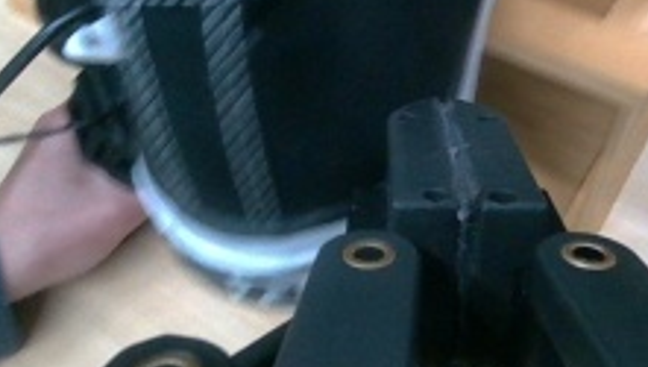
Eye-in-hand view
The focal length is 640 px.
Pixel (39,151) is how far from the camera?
I'd say 33.7 centimetres.

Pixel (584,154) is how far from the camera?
I'd say 36.6 centimetres.

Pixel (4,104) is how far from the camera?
I'd say 46.4 centimetres.

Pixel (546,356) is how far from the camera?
I'd say 7.6 centimetres.

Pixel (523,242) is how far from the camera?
I'd say 8.0 centimetres.

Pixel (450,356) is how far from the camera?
I'd say 8.8 centimetres.

